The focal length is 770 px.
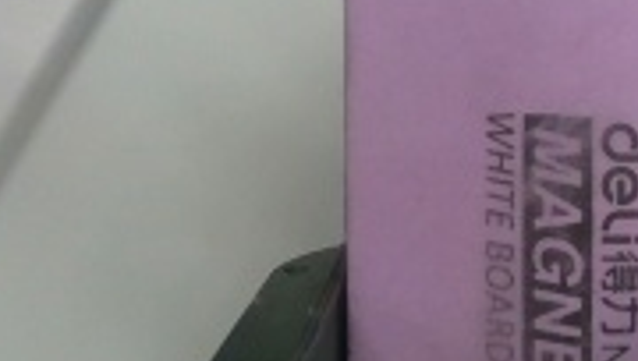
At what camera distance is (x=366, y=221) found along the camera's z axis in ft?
0.313

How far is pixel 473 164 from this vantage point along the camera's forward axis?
9.4 centimetres

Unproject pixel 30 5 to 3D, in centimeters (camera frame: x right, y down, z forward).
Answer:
(-13.0, -7.9, 39.9)

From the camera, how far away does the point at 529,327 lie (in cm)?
9.1

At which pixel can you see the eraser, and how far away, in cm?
(547, 157), 9.2 cm

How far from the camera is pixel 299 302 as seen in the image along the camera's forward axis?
0.299ft

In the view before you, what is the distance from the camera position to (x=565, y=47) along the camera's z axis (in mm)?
92

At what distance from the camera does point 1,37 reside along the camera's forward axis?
38.7 centimetres

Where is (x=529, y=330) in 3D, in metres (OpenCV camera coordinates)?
(0.026, 0.019, 0.091)

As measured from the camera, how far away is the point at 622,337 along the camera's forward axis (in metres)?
0.089

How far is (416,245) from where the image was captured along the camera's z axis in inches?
3.72
